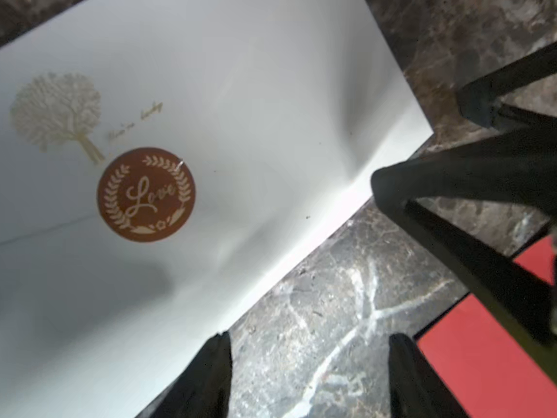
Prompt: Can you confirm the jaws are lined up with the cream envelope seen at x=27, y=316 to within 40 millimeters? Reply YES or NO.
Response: NO

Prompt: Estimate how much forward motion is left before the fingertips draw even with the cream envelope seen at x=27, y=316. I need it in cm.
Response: approximately 0.9 centimeters

